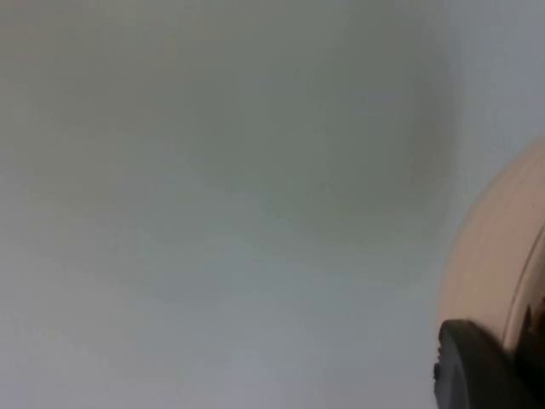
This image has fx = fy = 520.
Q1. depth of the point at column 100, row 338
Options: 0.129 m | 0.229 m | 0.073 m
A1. 0.229 m

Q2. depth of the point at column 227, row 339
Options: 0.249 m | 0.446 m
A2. 0.249 m

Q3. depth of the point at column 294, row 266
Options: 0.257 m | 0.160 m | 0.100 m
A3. 0.257 m

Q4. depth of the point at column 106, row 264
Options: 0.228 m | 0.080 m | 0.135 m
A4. 0.228 m

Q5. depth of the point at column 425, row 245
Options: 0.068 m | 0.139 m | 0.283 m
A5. 0.283 m

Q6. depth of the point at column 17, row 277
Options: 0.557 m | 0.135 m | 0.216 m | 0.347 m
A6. 0.216 m

